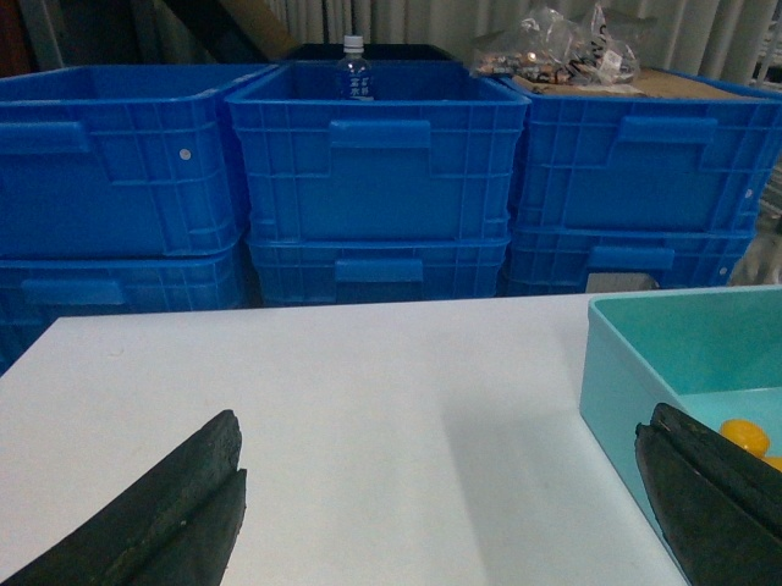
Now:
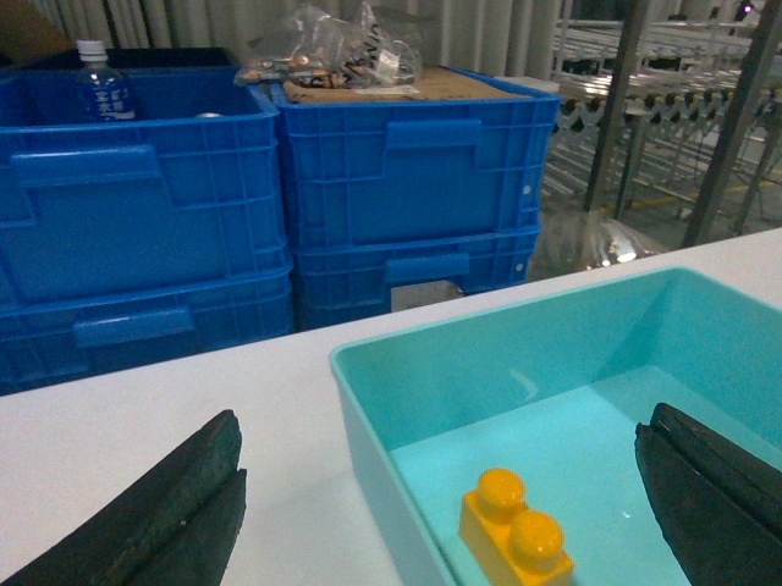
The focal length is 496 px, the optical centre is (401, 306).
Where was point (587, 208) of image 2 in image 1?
[778, 230]
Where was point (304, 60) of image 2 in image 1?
[532, 57]
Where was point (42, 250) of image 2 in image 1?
[327, 199]
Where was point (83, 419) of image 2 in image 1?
[346, 334]
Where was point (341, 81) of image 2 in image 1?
[565, 77]
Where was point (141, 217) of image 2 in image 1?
[404, 180]
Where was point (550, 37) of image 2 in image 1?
[758, 40]
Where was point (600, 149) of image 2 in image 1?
out of view
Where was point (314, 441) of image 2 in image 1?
[539, 382]
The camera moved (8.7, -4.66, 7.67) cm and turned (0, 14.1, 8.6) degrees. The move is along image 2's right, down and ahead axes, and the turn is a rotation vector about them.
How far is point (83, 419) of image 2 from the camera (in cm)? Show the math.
Match in image 1: (346, 334)
Lens distortion: small
Without the rotation = (346, 334) rotated by (0, -14.1, -8.6) degrees = (222, 354)
Parallax in x = 222 − 83 = 139 px
Pixels from centre = 222 − 401 = -179 px
Depth = (focal length × move right − pixels from centre × move ahead) ÷ parallax = (496 × 8.7 − (-179) × 7.67) ÷ 139 = (4315.2 − (-1372.93)) ÷ 139 = 5688.13 ÷ 139 = 40.9 cm
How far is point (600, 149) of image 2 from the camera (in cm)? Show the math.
Match in image 1: out of view, so can't triangulate
Depth by eye ≈ 143.5 cm
